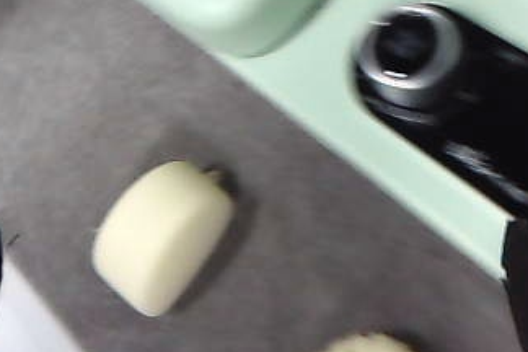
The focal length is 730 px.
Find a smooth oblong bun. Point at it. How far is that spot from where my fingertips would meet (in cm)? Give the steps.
Where the fingertips would meet: at (256, 247), depth ≈ 12.3 cm
Smooth oblong bun: at (160, 237), depth ≈ 30.5 cm
Forward = object depth - fingertip depth = 30.5 - 12.3 = 18.2 cm
Right of the fingertips ≈ -3.9 cm
Down from the fingertips ≈ 3.9 cm
Total distance = sqrt(forward^2 + right^2 + down^2) = sqrt(18.2^2 + (-3.9)^2 + 3.9^2) = 19.0 cm
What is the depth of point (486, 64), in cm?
26.0
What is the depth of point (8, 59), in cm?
43.3
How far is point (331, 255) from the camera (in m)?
0.316
